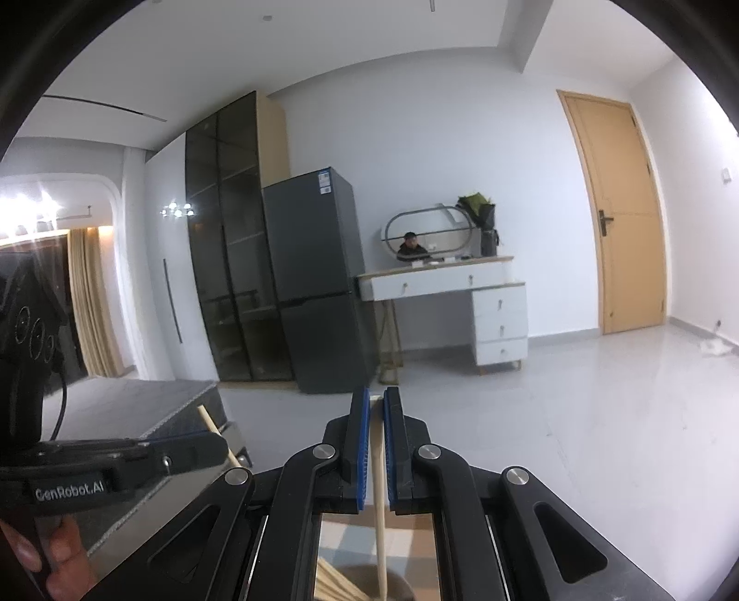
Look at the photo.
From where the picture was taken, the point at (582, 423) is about 0.98 m away.
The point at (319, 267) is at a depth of 1.59 m.
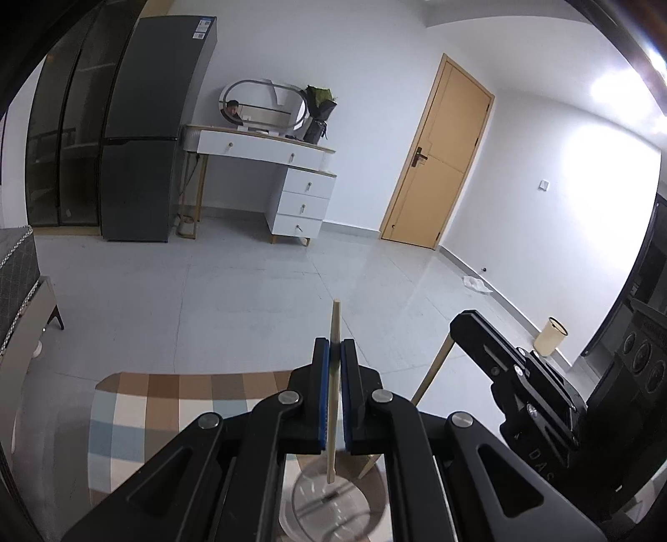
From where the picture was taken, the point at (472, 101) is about 1.91 m away.
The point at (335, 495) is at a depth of 0.19 m.
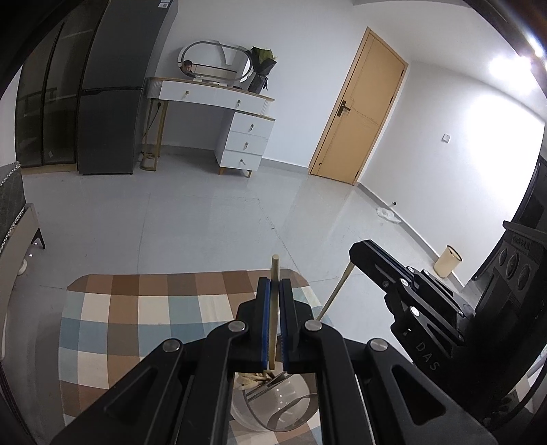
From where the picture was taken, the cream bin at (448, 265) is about 1.54 m away.
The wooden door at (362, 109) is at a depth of 2.10 m.
